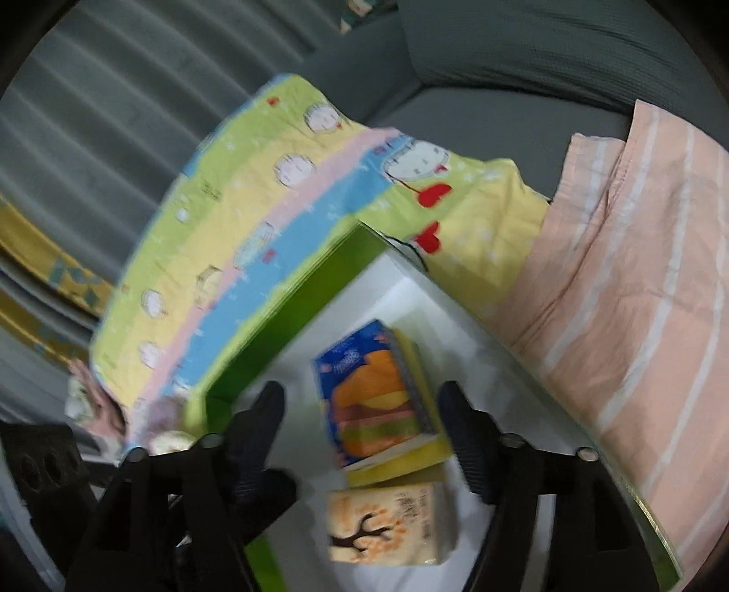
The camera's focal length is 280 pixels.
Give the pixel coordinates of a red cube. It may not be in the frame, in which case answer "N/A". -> N/A
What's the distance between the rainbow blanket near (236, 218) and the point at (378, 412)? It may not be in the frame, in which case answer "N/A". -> 52.5 cm
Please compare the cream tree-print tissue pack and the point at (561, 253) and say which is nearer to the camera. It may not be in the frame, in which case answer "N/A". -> the cream tree-print tissue pack
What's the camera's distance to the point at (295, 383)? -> 25.1 cm
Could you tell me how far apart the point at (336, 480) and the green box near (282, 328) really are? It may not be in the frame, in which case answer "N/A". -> 12.4 cm
